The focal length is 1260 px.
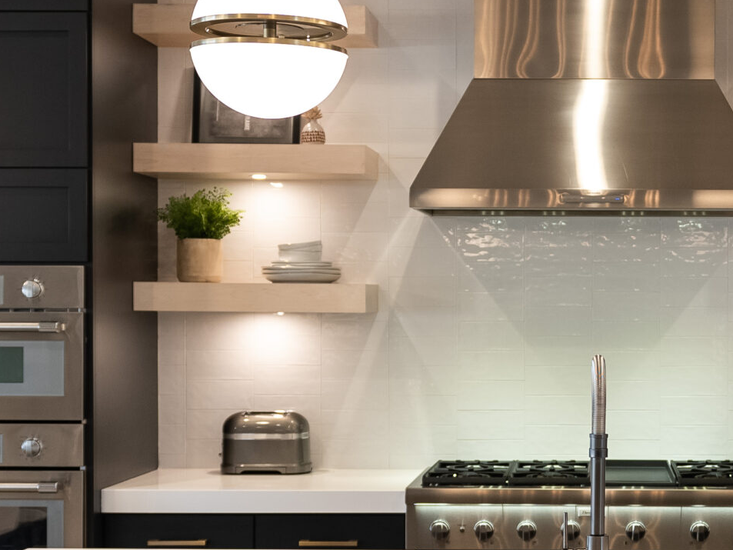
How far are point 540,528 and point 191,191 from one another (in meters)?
1.80

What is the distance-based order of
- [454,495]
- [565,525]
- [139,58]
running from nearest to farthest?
1. [565,525]
2. [454,495]
3. [139,58]

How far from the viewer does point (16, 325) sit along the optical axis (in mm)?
4006

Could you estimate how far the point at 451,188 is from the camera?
12.5 feet

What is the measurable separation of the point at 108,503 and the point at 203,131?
4.44ft

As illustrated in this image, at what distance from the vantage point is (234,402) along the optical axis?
459cm

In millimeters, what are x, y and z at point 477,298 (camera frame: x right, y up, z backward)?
(393, -82, -4446)

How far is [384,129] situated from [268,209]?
50cm

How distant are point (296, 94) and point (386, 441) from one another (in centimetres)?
235

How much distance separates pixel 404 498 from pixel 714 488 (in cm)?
94

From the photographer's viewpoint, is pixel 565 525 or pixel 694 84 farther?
pixel 694 84

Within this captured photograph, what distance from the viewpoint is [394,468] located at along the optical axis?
4483 mm

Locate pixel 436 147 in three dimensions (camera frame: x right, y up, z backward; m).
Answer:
(0.22, 0.39, -3.88)

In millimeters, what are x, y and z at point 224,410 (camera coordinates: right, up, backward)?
(-486, -480, -4597)

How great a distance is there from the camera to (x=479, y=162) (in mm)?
3818

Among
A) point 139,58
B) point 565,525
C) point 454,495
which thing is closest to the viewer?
point 565,525

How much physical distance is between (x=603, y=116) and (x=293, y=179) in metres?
1.18

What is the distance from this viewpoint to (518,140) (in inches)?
151

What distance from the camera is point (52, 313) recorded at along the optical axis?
13.1 ft

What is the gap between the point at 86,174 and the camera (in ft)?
13.2

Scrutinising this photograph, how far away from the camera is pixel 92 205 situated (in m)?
4.02

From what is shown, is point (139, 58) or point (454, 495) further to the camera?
point (139, 58)

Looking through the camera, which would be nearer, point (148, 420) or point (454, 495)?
point (454, 495)
